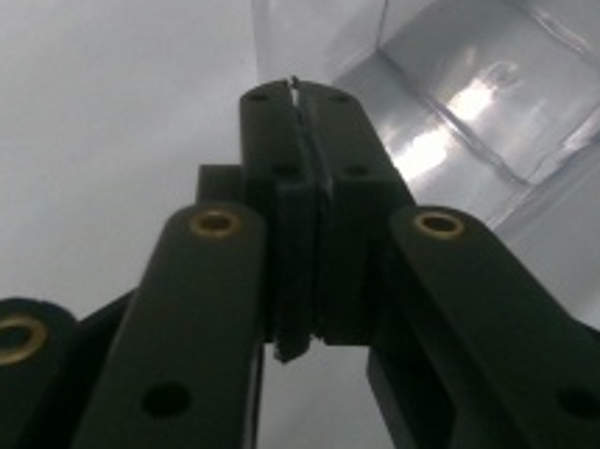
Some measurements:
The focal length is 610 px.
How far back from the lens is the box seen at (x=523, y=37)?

0.168 metres

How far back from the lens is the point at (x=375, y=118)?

0.160 metres

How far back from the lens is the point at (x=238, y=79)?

0.162 metres

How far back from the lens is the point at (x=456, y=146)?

0.155 metres

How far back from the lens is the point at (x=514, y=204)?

0.149 metres

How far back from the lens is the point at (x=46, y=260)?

0.143 metres

